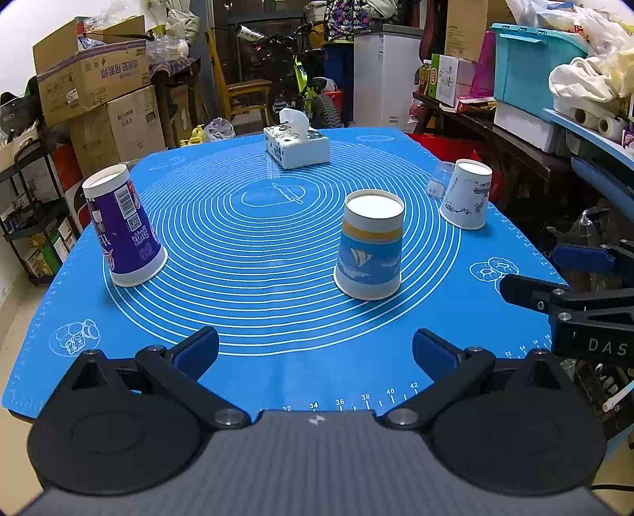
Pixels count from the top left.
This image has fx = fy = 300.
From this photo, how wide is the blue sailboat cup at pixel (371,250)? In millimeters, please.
55 mm.
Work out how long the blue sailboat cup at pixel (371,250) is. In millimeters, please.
104 mm.
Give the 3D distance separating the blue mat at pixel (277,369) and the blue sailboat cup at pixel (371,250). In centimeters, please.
12.4 cm.
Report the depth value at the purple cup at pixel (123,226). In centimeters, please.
26.2 cm.
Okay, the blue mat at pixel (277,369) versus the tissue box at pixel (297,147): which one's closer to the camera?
The blue mat.
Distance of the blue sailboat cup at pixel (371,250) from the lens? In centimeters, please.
24.7 cm.
